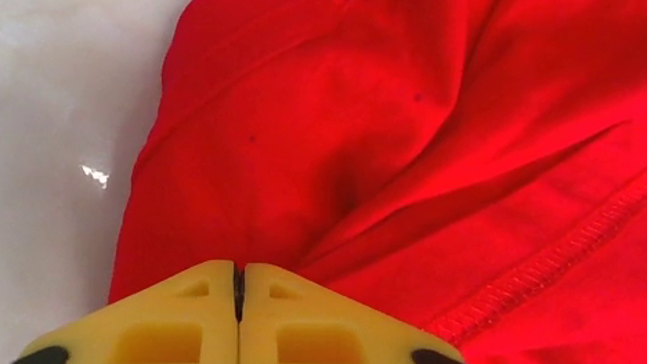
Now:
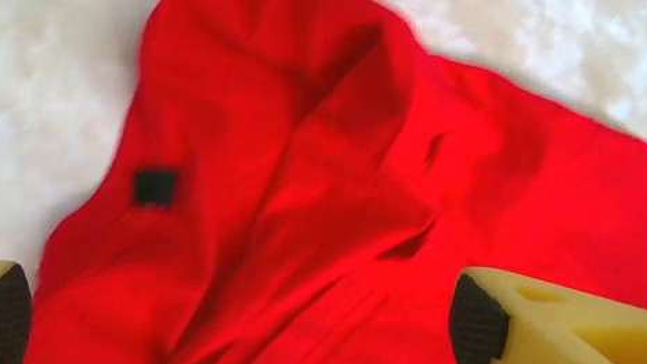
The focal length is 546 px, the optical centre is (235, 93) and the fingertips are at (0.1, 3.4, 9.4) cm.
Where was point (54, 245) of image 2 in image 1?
[195, 23]
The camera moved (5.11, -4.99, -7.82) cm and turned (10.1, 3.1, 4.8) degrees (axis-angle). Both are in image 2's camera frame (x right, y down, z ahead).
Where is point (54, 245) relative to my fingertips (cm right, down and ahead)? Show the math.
Match in image 1: (195, 23)
Lens distortion: small
With the camera's turn undone = (195, 23) rotated by (-10.1, -3.1, -4.8) degrees = (164, 124)
Disparity in y = 124 − 245 = -121 px
Pixels from centre = 124 − 93 = 31 px
Depth = (focal length × move down − pixels from centre × move ahead) / disparity = (546 × (-4.99) − 31 × (-7.82)) / (-121) = (-2724.54 − (-242.42)) / (-121) = -2482.12 / (-121) = 20.5 cm
Right of the camera = (x − centre x) × depth / focal length = (54 − 235) × 20.5 / 546 = -6.8 cm
Down from the camera = (y − centre y) × depth / focal length = (245 − 93) × 20.5 / 546 = 5.7 cm
From the fingertips = (right, down, depth) − fingertips = (-6.8, 5.7, 20.5) − (0.1, 3.4, 9.4) = (-6.9, 2.3, 11.1) cm
Between the fingers? no
